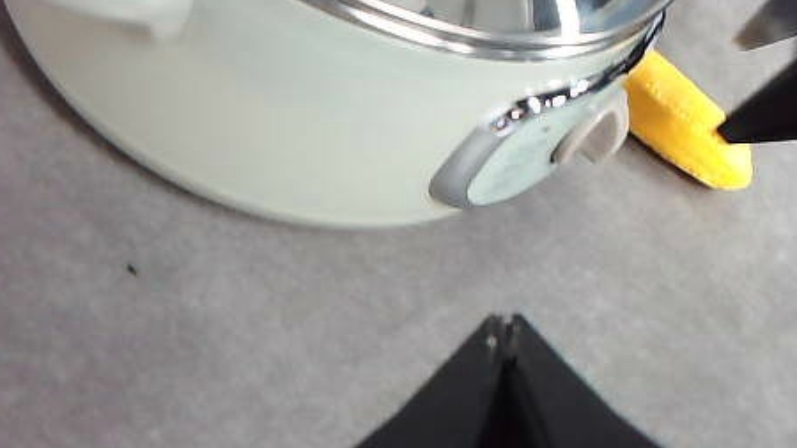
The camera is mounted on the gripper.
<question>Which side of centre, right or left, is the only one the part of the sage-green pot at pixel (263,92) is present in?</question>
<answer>left</answer>
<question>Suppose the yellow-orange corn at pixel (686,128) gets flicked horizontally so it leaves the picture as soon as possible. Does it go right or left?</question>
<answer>right</answer>
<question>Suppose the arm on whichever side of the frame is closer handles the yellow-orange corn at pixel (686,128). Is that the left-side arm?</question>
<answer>no</answer>
